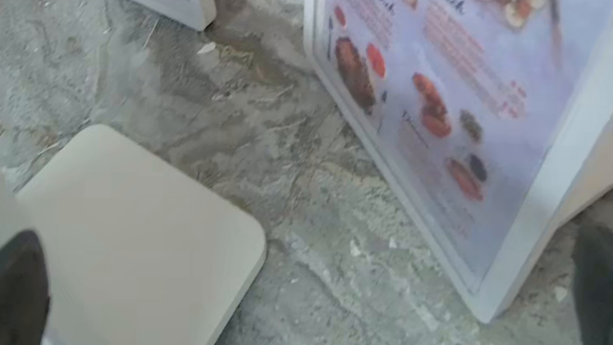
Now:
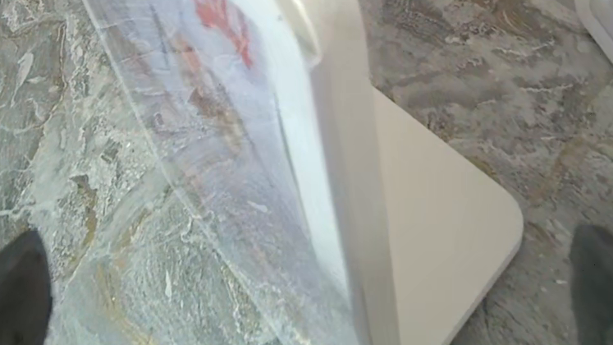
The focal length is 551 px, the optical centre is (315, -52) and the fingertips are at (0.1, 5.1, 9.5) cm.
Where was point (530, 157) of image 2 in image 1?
[274, 185]
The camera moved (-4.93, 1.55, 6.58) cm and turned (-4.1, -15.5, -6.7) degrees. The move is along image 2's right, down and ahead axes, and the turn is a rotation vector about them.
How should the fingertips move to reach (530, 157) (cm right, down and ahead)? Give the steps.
In image 1: (274, 185)
Lens distortion: small
With the camera's turn undone = (274, 185) rotated by (4.1, 15.5, 6.7) degrees = (398, 144)
Shift in x = 398 - 530 = -132 px
Pixels from centre = 398 - 315 = 83 px
Depth = (focal length * move right - pixels from centre * move ahead) / shift = (551 * (-4.93) - 83 * 6.58) / (-132) = (-2716.43 - 546.14) / (-132) = -3262.57 / (-132) = 24.7 cm
Right of the camera ≈ 9.7 cm
Down from the camera ≈ 8.8 cm
From the fingertips = (right, down, depth) - fingertips = (9.7, 8.8, 24.7) - (0.1, 5.1, 9.5) = (9.6, 3.7, 15.2) cm
If I closed now, would that point be between the fingertips? no
